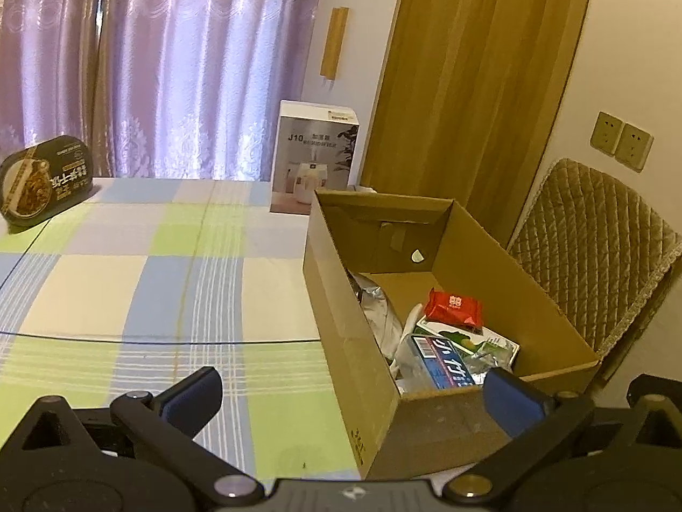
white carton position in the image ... (316, 162)
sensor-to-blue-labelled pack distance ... 34cm
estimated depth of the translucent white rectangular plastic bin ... No translucent white rectangular plastic bin visible
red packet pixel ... (454, 308)
